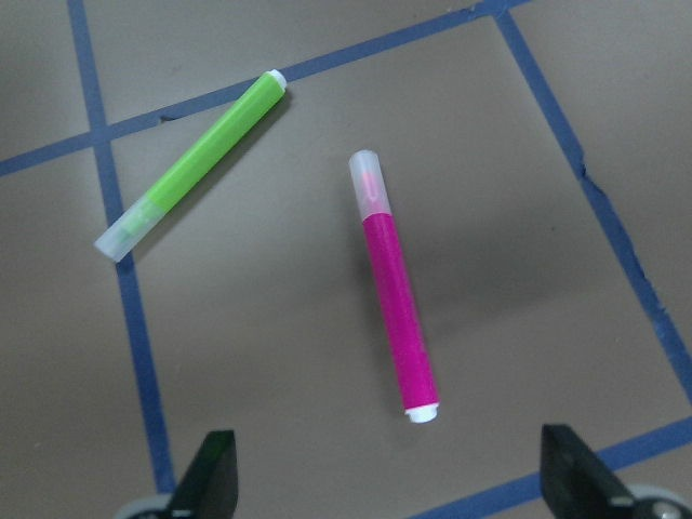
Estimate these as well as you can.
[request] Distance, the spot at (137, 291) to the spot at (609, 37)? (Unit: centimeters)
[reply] 28.8 centimeters.
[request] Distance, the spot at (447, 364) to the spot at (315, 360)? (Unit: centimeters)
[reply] 6.2 centimeters.
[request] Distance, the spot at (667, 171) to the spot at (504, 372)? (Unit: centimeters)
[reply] 13.3 centimeters.
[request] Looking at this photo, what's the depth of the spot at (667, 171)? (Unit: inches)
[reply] 9.9 inches.
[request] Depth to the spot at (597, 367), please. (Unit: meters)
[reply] 0.229 meters.
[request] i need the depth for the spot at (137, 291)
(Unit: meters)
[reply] 0.258 meters.
